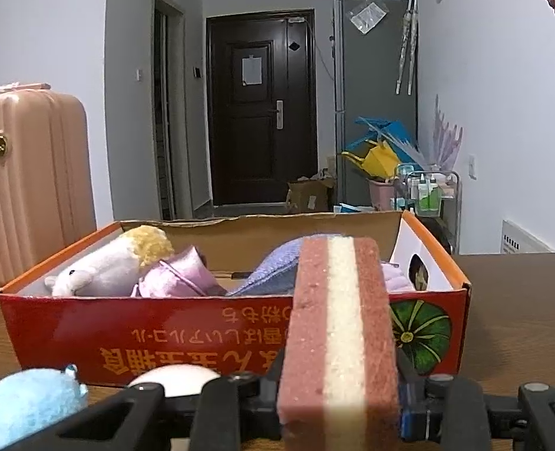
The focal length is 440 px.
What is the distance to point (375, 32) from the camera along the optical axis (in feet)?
8.826

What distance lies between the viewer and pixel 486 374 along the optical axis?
261 mm

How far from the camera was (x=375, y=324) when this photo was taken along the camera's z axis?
4.61 inches

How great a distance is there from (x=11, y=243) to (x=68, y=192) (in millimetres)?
94

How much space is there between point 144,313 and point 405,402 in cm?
19.7

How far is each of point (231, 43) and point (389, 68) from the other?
2.343m

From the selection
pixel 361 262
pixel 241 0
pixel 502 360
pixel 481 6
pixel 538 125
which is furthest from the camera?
pixel 241 0

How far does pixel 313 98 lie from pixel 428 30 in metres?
2.294

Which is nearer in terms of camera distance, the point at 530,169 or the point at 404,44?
the point at 530,169

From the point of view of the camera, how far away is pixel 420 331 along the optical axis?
0.243 m

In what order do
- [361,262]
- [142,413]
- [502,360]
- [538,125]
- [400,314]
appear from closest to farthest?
[142,413], [361,262], [400,314], [502,360], [538,125]

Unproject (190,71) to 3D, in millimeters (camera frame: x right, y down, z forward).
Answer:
(-889, -1507, 4084)

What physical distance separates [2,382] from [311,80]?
15.150 feet

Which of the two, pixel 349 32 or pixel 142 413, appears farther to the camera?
pixel 349 32

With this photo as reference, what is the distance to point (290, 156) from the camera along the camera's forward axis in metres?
4.724

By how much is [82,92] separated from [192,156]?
1737 millimetres

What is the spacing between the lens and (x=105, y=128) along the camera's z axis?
2.574 meters

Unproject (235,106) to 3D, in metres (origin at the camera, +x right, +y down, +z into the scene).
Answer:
(-0.477, -1.284, 4.648)

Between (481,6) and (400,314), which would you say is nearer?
(400,314)

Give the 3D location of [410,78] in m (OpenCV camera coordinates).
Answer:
(0.863, -1.001, 2.740)

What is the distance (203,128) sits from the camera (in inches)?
181.31

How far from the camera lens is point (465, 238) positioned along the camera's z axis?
1.789m

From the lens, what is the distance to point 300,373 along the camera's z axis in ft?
0.333
